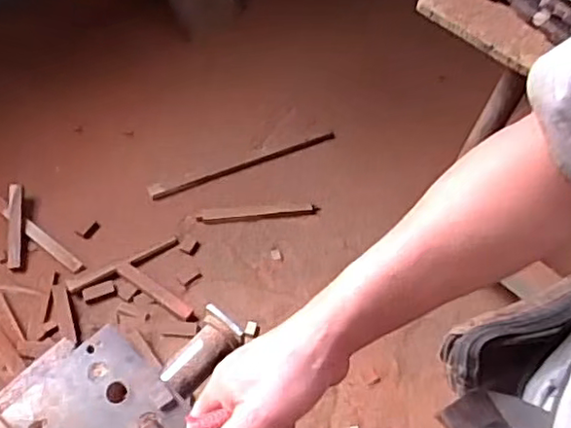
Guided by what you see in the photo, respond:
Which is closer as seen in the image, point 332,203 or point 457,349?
point 457,349

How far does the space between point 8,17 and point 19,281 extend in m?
0.855

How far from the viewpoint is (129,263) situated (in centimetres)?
143.7

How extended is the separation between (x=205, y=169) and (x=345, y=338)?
1204mm

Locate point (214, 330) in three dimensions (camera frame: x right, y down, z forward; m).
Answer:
(-0.072, 0.118, 0.638)

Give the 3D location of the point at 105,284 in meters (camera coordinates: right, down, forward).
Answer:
(-0.407, 0.159, 1.411)

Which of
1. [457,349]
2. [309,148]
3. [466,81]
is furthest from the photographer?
[466,81]

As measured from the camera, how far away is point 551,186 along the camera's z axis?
423 mm

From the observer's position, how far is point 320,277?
147.4 centimetres

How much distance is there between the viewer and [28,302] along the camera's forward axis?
1.378 metres

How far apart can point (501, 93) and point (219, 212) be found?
0.716 m

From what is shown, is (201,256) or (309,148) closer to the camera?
(201,256)

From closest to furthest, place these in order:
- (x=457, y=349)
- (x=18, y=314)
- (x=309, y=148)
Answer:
(x=457, y=349)
(x=18, y=314)
(x=309, y=148)

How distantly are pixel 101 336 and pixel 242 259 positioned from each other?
931 millimetres

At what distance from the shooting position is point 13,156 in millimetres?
1561

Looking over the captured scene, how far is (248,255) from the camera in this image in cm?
149.5

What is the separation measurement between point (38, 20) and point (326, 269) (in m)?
1.155

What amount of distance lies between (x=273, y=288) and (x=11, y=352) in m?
0.576

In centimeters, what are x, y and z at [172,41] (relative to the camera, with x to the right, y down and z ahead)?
(-35.8, -54.8, 199.3)

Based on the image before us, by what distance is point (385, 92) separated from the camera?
206.3 centimetres

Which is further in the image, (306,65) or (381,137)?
(306,65)

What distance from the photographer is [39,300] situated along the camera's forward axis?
137.7 cm

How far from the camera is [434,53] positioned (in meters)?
2.101
